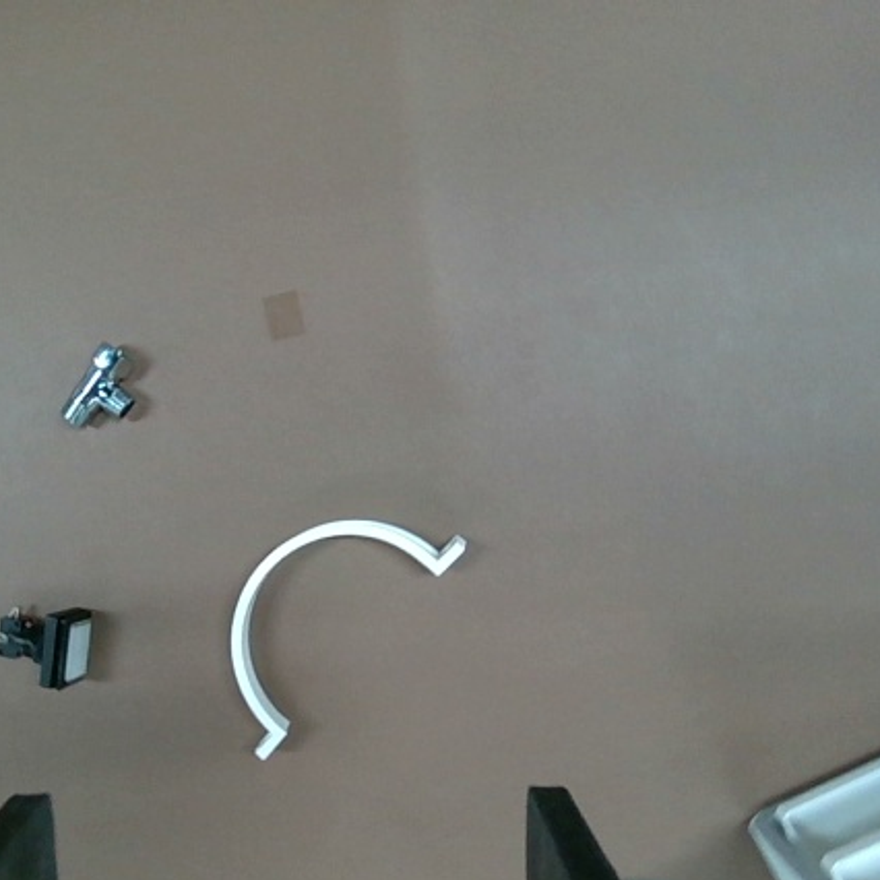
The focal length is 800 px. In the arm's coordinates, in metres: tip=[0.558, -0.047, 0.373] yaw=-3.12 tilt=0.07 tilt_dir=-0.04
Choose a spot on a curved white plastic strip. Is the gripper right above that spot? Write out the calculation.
Curved white plastic strip: pixel (436, 562)
Spot straight below the gripper: (370, 550)
Error right in the picture ≈ 0.043 m
Error up in the picture ≈ -0.006 m
Picture right, in the arm's axes = (cos(yaw), sin(yaw)) = (cos(-3.12), sin(-3.12)) = (-1.000, -0.022)
Picture up, in the arm's axes = (-sin(yaw), cos(yaw)) = (0.022, -1.000)
Move = error right × picture right + error up × picture up = 0.043 × (-1.000, -0.022) + (-0.006) × (0.022, -1.000) = (-0.043, 0.005) m
New position = tip + move = (0.558, -0.047) + (-0.043, 0.005) = (0.515, -0.042) m
Length of the move = √((-0.043)² + 0.005²) = 0.043 m
Lined up (within 0.02 m)? 0.043 ≥ 0.02, so no
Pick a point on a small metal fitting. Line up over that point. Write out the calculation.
Small metal fitting: pixel (98, 391)
Spot straight below the gripper: (370, 550)
Error right in the picture ≈ -0.179 m
Error up in the picture ≈ 0.109 m
Picture right, in the arm's axes = (cos(yaw), sin(yaw)) = (cos(-3.12), sin(-3.12)) = (-1.000, -0.022)
Picture up, in the arm's axes = (-sin(yaw), cos(yaw)) = (0.022, -1.000)
Move = error right × picture right + error up × picture up = -0.179 × (-1.000, -0.022) + 0.109 × (0.022, -1.000) = (0.181, -0.105) m
New position = tip + move = (0.558, -0.047) + (0.181, -0.105) = (0.739, -0.152) m
Length of the move = √(0.181² + (-0.105)²) = 0.209 m
Lined up before the move (within 0.02 m)? 0.209 ≥ 0.02, so no
